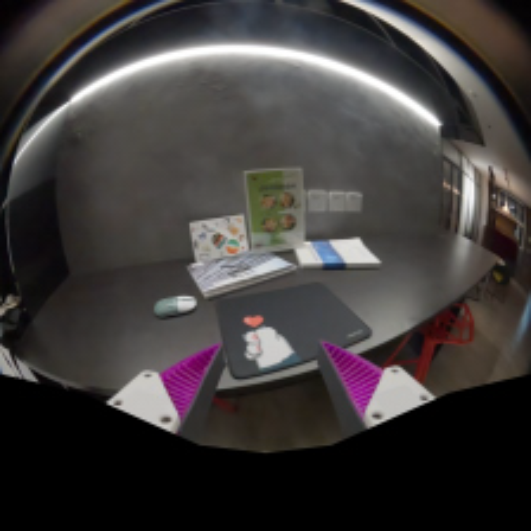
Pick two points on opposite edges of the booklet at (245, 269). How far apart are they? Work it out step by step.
True span ≈ 30.3 cm
Endpoints: (194, 283), (284, 260)
Apparent span = √((284 - 194)² + (283 - 260)²) = 93 px
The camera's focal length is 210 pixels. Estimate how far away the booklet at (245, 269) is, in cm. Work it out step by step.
Distance = focal length × true span / apparent span = 210 × 30.3 / 93 = 68.4 cm
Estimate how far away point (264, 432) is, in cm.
90.5
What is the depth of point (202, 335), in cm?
39.7
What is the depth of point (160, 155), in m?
0.619
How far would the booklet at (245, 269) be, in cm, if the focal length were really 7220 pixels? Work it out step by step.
Distance = focal length × true span / apparent span = 7220 × 30.3 / 93 = 2352.3 cm
